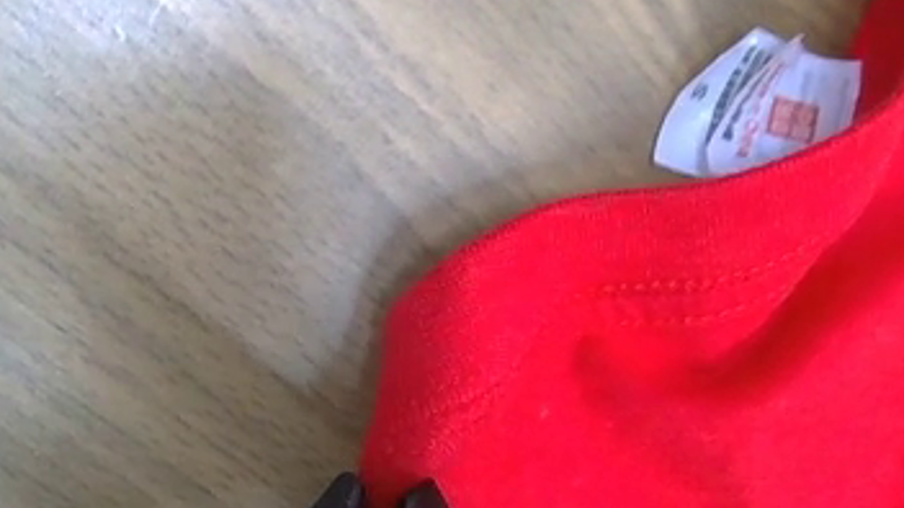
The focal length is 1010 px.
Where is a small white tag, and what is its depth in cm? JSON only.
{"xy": [768, 99], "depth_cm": 15.9}
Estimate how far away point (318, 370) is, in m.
0.15
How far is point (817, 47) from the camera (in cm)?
16.3
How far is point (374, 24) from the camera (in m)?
0.15
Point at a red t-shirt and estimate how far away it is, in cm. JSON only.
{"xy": [884, 400], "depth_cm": 17.5}
